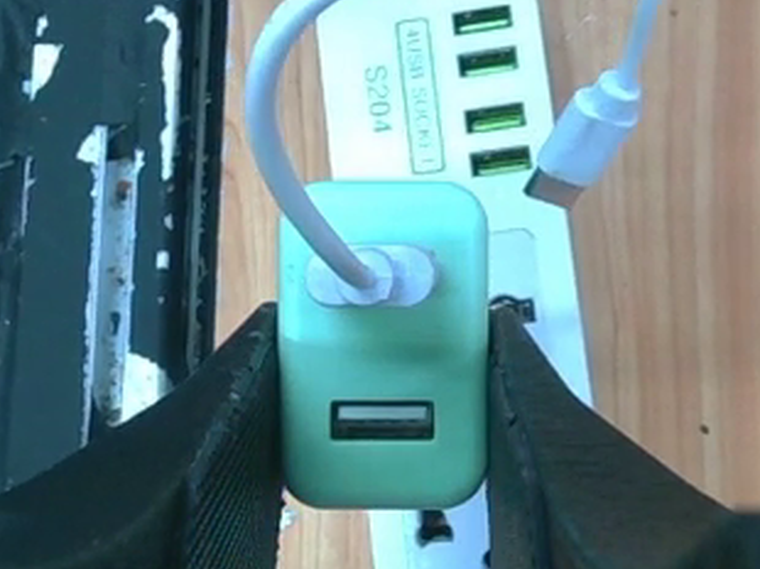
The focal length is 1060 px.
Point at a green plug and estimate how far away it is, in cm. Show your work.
Pixel: (378, 361)
Endpoints: (379, 506), (385, 182)
Apparent size = √((385 - 379)² + (506 - 182)²) = 324 px
Actual size ≈ 3.9 cm
Depth = focal length × actual size / apparent size = 1060 × 3.9 / 324 = 12.8 cm
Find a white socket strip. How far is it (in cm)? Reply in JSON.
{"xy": [437, 101], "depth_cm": 22.6}
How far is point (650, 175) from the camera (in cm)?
24.8
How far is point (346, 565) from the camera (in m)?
0.246
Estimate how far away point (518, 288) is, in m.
0.219
